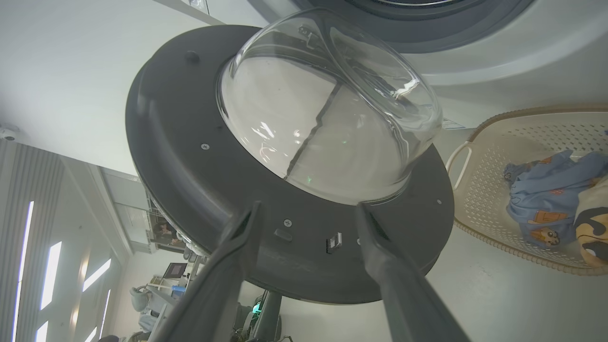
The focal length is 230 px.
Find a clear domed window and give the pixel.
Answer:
(328, 118)

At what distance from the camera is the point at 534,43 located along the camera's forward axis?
0.285m

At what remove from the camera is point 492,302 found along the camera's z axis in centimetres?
50.0

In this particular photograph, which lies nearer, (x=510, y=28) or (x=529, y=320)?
(x=510, y=28)

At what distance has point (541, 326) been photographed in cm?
40.5

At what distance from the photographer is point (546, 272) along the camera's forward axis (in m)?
0.425

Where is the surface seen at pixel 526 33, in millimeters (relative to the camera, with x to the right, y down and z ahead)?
(285, -198, 278)

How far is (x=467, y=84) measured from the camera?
1.336 ft

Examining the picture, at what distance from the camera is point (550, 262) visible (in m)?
0.358

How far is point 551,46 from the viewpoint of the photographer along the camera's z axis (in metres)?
0.276

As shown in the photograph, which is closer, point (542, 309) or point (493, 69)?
point (493, 69)

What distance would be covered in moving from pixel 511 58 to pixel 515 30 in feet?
0.174

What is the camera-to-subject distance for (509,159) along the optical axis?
18.61 inches

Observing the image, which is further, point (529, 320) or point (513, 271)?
point (513, 271)

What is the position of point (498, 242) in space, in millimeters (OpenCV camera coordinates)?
(353, 98, 410)

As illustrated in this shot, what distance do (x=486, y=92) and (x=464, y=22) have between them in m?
0.134

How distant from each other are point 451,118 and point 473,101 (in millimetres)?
124

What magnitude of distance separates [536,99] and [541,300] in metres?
0.372
